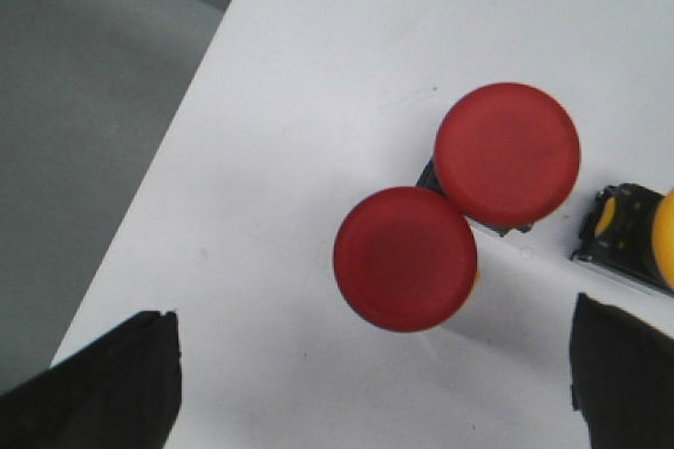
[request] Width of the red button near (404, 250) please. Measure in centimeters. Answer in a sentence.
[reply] The estimated width of the red button near (404, 250) is 3.8 centimeters.
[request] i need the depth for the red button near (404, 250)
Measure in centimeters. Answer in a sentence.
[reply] The camera depth at the red button near (404, 250) is 15.4 centimeters.
